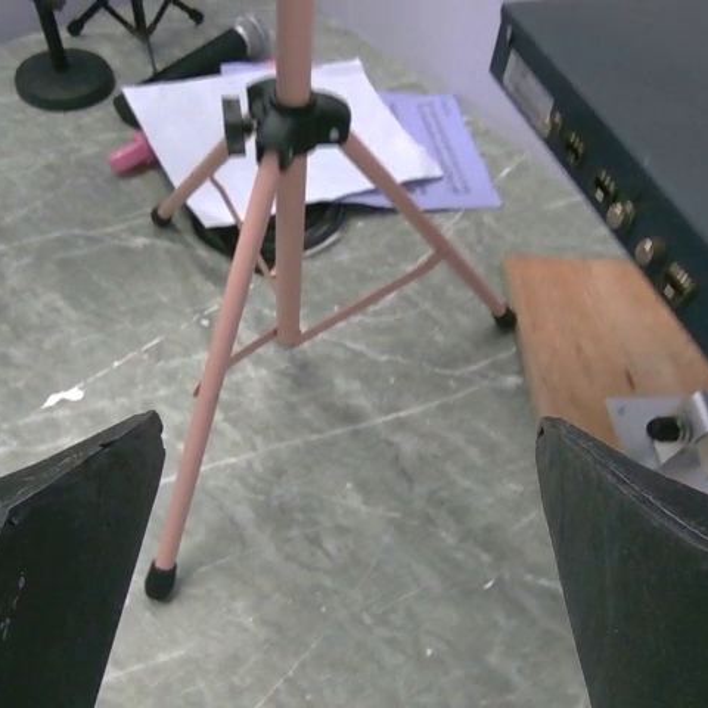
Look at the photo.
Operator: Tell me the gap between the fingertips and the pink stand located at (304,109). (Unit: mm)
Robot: 252 mm
